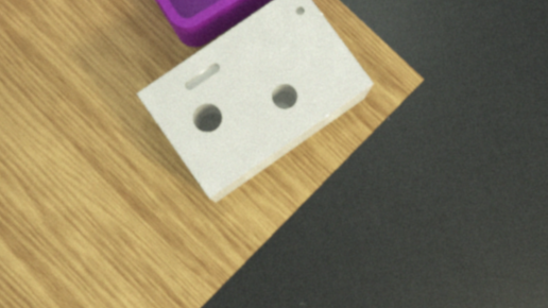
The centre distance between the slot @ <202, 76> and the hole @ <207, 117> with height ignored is 2.8 centimetres.
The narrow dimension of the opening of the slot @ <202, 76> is 0.7 centimetres.
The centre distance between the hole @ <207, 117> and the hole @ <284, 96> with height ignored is 5.3 centimetres.
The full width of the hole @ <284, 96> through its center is 1.7 centimetres.
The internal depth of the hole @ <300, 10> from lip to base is 0.4 centimetres.
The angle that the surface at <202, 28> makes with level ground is 89°.
